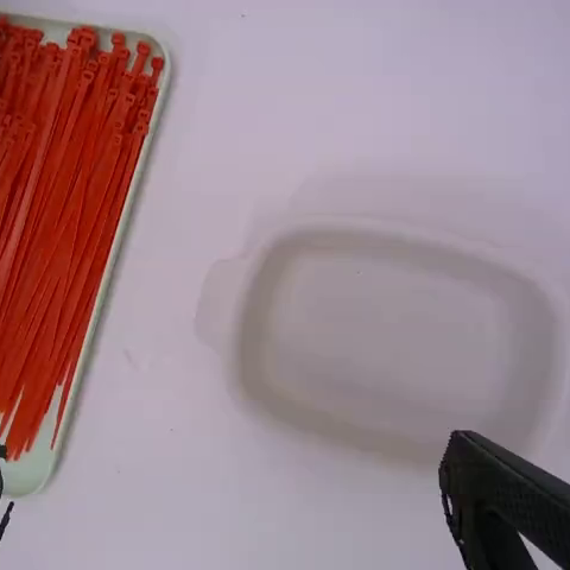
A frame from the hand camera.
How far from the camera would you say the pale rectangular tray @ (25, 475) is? about 36.0cm
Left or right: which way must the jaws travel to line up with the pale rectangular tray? left
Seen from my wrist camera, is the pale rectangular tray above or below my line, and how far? down by 21.4cm
